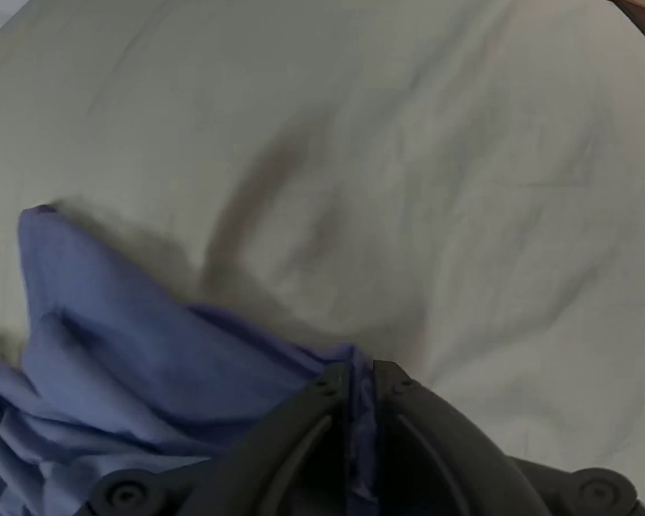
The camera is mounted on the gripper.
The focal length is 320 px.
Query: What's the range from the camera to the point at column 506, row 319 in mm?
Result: 111 millimeters
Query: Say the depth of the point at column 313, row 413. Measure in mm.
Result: 80 millimeters
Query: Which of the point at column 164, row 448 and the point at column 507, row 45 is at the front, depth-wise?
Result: The point at column 164, row 448
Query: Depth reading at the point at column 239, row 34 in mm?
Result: 173 millimeters
